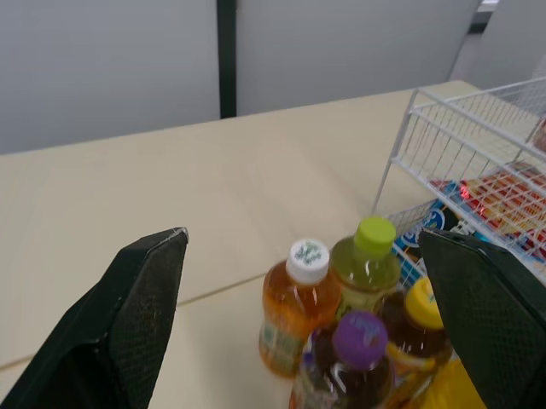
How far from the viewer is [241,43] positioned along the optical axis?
791 mm

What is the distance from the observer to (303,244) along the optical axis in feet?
0.790

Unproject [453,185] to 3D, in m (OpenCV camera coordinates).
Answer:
(0.209, -0.024, 0.394)

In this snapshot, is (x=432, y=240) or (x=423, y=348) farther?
(x=423, y=348)

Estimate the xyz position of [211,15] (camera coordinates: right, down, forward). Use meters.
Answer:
(-0.138, -0.401, 0.697)

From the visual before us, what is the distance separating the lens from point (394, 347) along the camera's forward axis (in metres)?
0.222

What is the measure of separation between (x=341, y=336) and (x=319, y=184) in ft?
1.197

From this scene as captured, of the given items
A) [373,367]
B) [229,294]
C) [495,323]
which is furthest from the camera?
[229,294]

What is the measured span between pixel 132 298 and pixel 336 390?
6.65 inches

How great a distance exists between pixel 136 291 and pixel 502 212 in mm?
432

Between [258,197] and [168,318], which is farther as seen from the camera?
[258,197]

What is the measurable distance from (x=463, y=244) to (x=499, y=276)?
0.043 ft

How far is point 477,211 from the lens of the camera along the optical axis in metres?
0.380

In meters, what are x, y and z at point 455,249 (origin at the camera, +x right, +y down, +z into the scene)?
(0.044, 0.011, 0.083)

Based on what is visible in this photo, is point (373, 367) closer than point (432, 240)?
No

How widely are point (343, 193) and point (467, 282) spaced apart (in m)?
0.453

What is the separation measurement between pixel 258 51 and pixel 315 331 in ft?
2.504

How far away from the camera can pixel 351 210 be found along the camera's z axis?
49.6cm

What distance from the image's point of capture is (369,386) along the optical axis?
7.60 inches

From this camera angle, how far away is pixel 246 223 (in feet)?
1.525

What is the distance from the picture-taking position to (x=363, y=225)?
258 mm

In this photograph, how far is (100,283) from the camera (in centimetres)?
6.6

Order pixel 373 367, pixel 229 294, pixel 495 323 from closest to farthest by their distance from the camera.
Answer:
pixel 495 323 → pixel 373 367 → pixel 229 294
